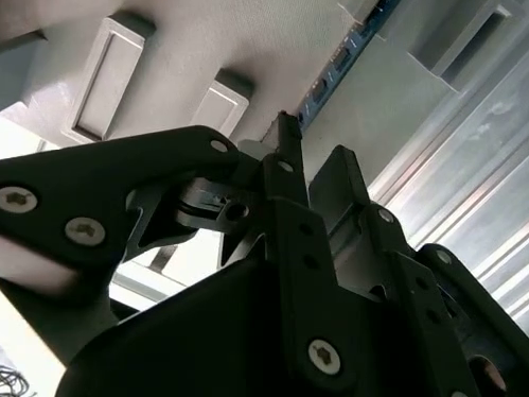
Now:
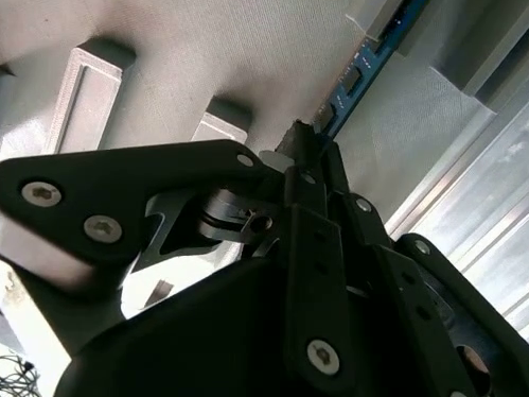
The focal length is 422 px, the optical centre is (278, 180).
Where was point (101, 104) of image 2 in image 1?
[123, 69]
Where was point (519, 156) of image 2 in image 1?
[487, 135]
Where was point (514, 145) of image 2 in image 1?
[482, 126]
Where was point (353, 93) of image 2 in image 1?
[341, 69]
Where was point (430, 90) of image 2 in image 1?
[408, 72]
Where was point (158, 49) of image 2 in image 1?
[175, 24]
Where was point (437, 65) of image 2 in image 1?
[412, 50]
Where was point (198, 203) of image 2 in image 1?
moved
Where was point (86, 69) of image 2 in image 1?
[113, 36]
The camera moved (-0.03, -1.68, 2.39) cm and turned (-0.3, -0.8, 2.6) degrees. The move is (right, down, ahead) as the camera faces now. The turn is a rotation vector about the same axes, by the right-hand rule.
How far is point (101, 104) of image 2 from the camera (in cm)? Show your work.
Match in image 1: (123, 69)
Lens distortion: small
With the camera's turn undone = (123, 69) rotated by (0.3, 0.8, -2.6) degrees = (125, 74)
Disparity in y = 74 − 104 = -30 px
Pixels from centre = 74 − 180 = -106 px
Depth = (focal length × move down − pixels from centre × move ahead) ÷ disparity = (422 × (-1.68) − (-106) × 2.39) ÷ (-30) = (-708.96 − (-253.34)) ÷ (-30) = -455.62 ÷ (-30) = 15.2 cm
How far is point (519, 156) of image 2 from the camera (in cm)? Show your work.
Match in image 1: (487, 135)
Lens distortion: small
With the camera's turn undone = (487, 135) rotated by (0.3, 0.8, -2.6) degrees = (492, 123)
Disparity in y = 123 − 156 = -33 px
Pixels from centre = 123 − 180 = -57 px
Depth = (focal length × move down − pixels from centre × move ahead) ÷ disparity = (422 × (-1.68) − (-57) × 2.39) ÷ (-33) = (-708.96 − (-136.23)) ÷ (-33) = -572.73 ÷ (-33) = 17.4 cm
